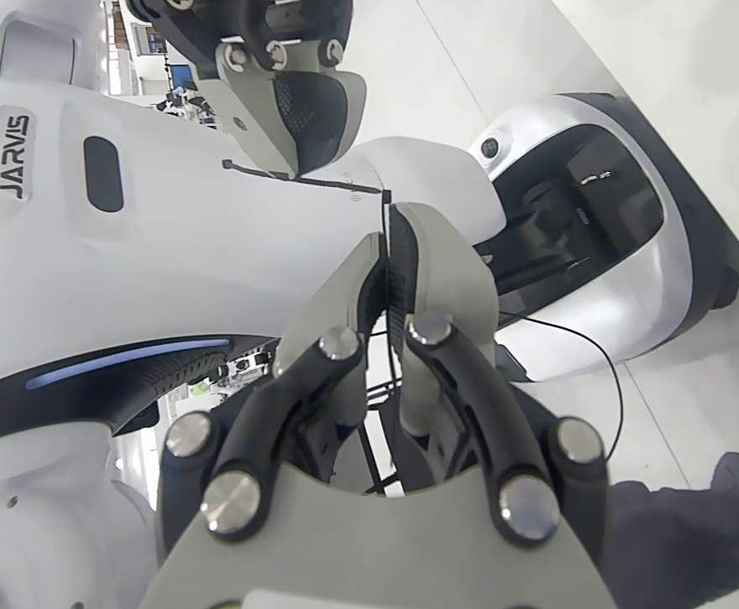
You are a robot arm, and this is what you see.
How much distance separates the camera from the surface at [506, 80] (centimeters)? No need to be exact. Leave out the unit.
116
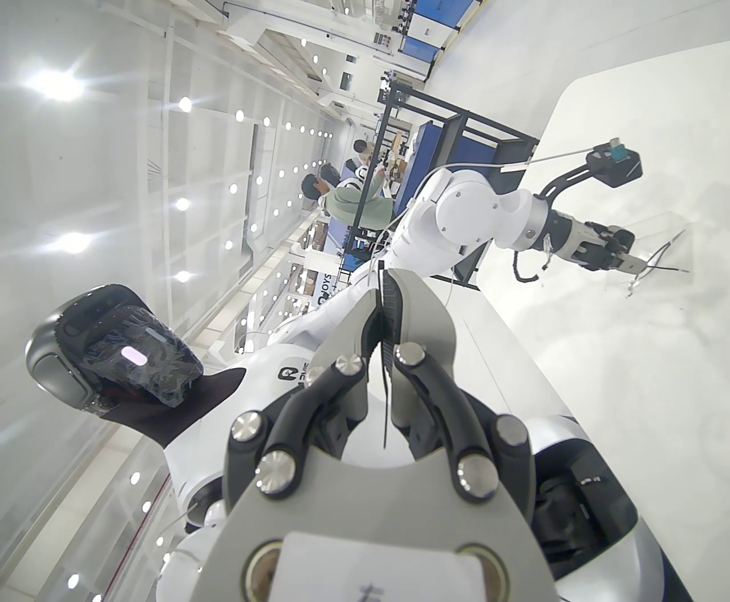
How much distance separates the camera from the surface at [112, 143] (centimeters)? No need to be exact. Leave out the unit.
292
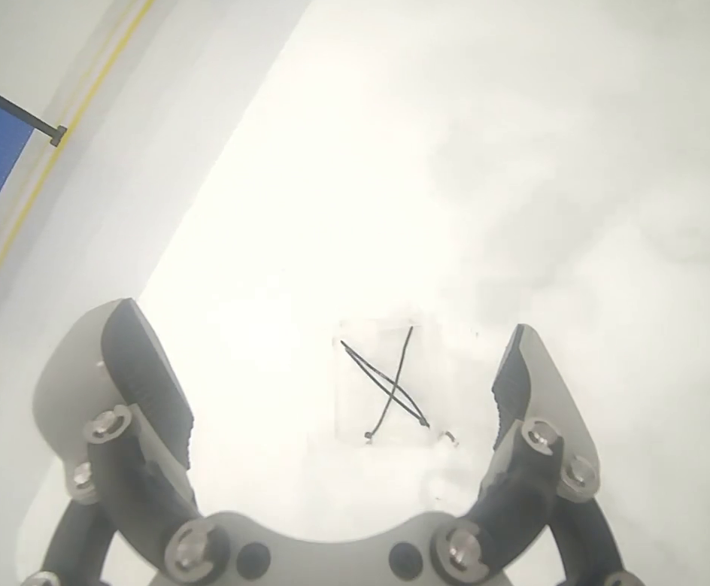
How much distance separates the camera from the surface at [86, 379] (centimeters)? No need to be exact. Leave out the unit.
8
